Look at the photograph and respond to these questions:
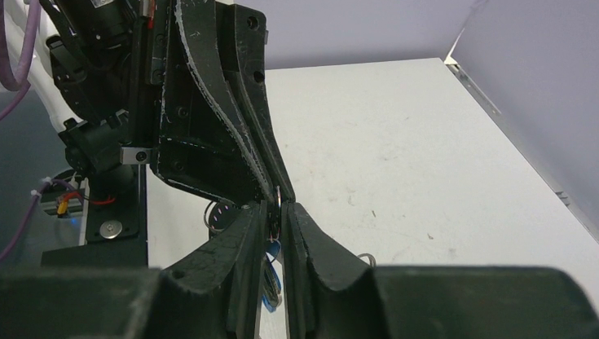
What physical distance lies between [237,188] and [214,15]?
9.0cm

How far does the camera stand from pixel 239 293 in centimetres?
7.9

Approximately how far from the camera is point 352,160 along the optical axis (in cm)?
64.1

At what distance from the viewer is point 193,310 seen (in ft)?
0.15

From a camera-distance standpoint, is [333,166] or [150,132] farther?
[333,166]

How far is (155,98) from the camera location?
0.629ft

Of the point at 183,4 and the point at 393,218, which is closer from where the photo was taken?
the point at 183,4

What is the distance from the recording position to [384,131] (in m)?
0.70

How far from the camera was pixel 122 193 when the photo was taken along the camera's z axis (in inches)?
20.29

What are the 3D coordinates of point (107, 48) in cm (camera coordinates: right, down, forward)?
(-13.6, -8.6, 24.1)

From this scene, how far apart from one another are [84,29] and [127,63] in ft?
0.11

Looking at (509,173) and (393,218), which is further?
(509,173)

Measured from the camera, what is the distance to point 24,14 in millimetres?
291

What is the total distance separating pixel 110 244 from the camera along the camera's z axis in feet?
1.55

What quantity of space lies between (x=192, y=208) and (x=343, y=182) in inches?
9.86

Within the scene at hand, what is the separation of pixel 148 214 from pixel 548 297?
544mm

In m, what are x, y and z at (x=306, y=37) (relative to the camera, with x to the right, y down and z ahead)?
(0.015, -0.287, 0.766)
